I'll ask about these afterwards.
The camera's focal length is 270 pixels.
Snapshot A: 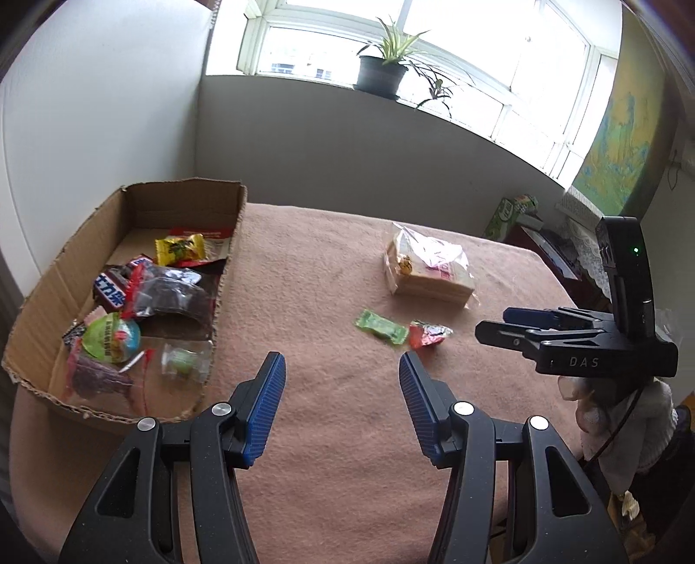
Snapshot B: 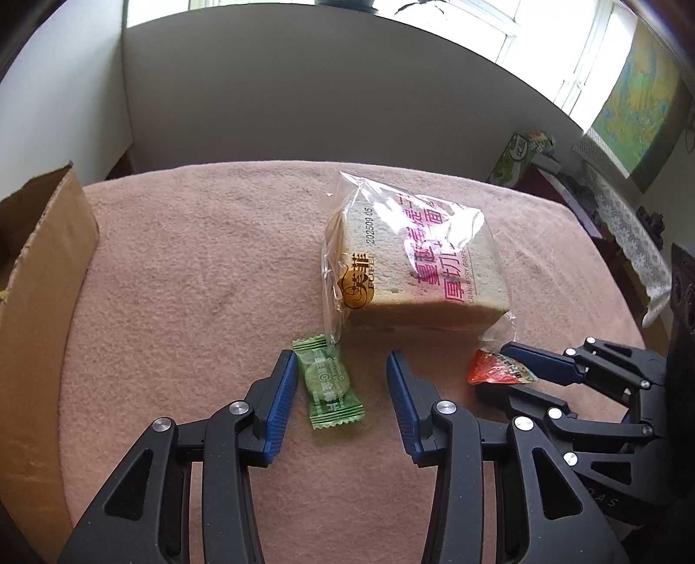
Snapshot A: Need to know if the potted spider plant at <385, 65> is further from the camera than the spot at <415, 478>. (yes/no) yes
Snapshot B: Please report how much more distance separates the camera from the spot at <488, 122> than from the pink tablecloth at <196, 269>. around 47.1 cm
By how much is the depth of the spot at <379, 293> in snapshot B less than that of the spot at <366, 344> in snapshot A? 11.5 cm
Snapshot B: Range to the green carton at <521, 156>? around 64.5 cm
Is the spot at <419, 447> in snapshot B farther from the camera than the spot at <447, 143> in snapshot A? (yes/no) no
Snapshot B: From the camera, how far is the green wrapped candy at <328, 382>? around 11.8 cm
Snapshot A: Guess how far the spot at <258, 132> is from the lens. around 63.6 cm
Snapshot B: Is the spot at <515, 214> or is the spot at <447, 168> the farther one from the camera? the spot at <447, 168>
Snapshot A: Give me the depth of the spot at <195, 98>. around 49.7 cm
